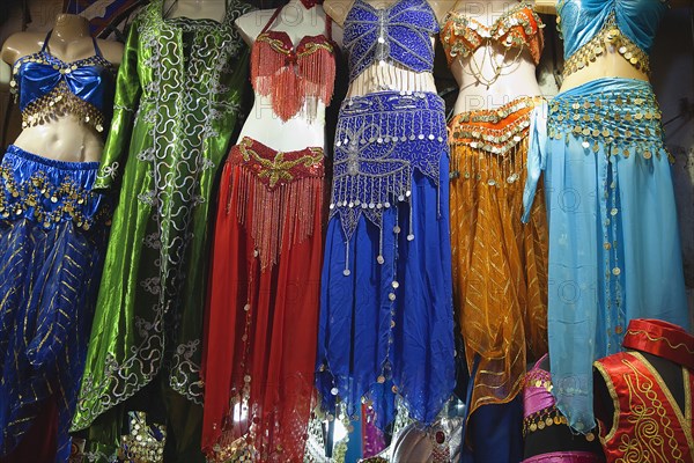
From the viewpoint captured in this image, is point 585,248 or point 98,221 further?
point 98,221

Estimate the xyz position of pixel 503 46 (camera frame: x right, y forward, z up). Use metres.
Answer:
(0.50, 2.65, 0.59)

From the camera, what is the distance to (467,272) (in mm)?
2434

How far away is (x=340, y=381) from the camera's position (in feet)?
7.89

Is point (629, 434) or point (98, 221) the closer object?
point (629, 434)

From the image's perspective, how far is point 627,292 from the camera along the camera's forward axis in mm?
2248

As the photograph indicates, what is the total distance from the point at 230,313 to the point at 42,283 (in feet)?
2.16

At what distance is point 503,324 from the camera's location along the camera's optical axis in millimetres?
2330

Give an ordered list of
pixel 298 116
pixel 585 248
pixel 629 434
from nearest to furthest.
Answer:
1. pixel 629 434
2. pixel 585 248
3. pixel 298 116

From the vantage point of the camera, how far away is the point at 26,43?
3.00 m

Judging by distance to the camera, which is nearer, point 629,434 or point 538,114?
point 629,434

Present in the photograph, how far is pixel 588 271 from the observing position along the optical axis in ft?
7.45

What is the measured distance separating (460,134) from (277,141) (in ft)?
1.93

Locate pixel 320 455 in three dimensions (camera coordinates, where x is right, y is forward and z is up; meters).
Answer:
(-0.08, 2.55, -0.69)

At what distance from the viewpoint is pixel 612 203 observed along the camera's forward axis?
235 cm

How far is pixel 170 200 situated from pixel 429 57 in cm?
95

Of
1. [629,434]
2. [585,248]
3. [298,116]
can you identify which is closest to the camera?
[629,434]

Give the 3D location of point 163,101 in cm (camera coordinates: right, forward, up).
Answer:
(-61, 278, 44)

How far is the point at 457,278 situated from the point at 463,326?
6.0 inches

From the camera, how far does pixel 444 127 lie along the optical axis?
2564mm

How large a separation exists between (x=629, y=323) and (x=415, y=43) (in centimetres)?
115

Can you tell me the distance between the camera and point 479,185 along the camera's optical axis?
2488 millimetres

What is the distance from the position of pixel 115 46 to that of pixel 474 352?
1.73 meters
